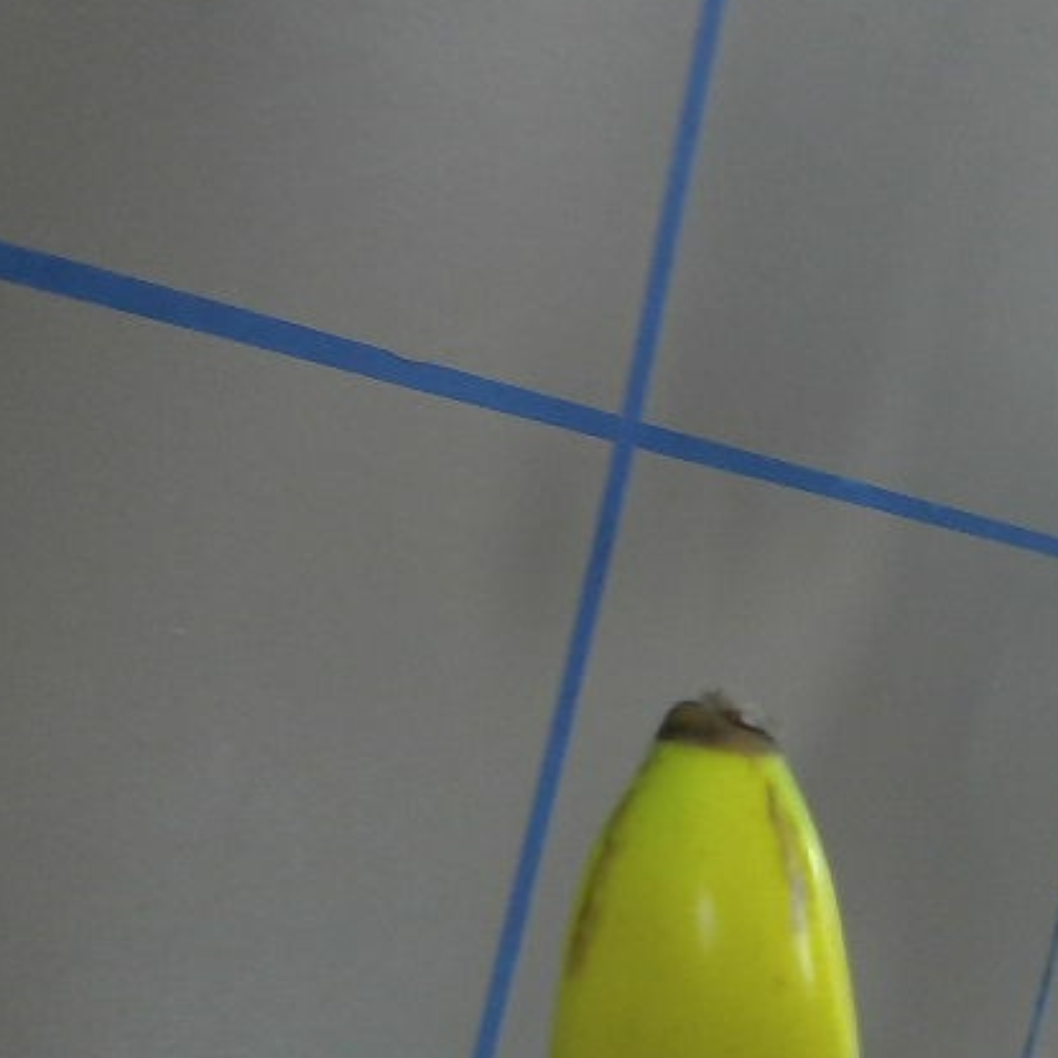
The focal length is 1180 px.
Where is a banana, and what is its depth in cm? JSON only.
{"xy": [707, 975], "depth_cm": 14.1}
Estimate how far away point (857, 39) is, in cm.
48.0
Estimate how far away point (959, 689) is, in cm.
59.4
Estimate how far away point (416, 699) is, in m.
0.413
